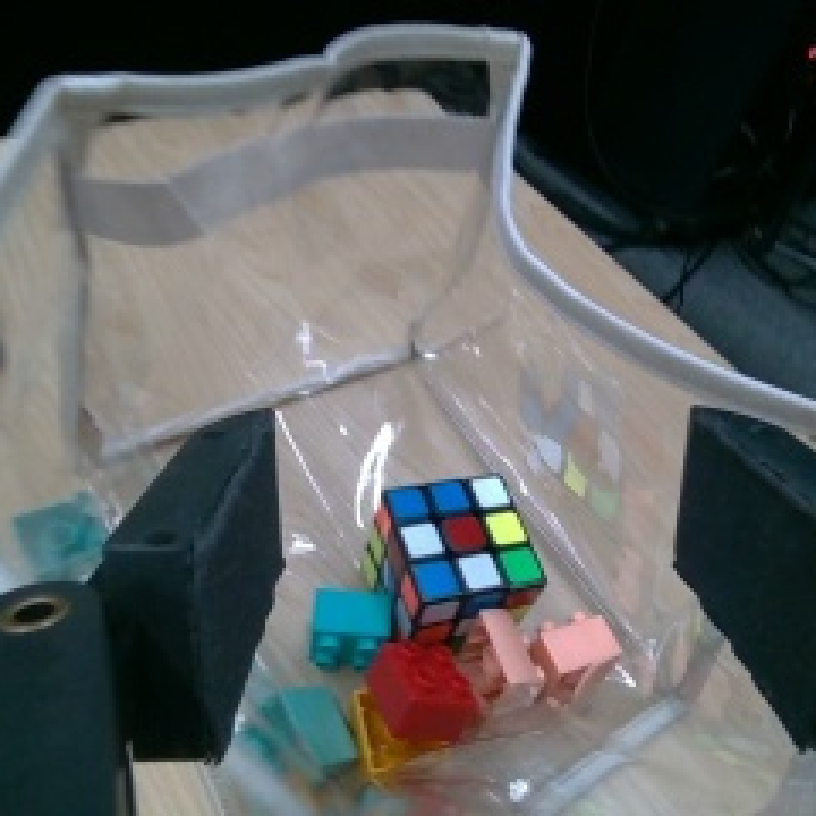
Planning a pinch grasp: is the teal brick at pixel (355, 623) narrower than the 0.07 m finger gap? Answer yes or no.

yes

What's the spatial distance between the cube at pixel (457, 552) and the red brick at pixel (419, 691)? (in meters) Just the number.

0.056

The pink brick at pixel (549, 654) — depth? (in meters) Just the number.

0.303

